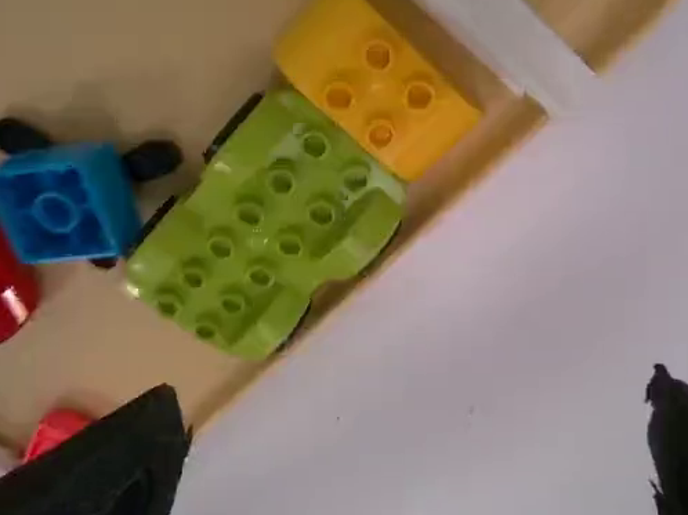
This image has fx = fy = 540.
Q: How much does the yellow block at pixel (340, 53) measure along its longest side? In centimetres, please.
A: around 6.1 centimeters
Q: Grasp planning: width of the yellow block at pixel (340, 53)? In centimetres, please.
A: around 3.1 centimeters
